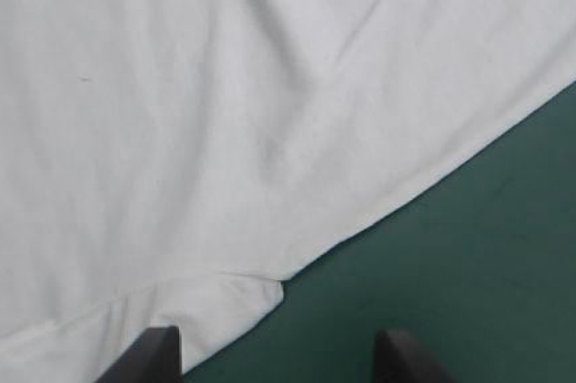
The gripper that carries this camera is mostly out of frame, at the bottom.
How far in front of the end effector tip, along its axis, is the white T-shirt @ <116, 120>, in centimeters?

approximately 23.2 cm

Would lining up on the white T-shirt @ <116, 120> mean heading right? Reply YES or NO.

NO

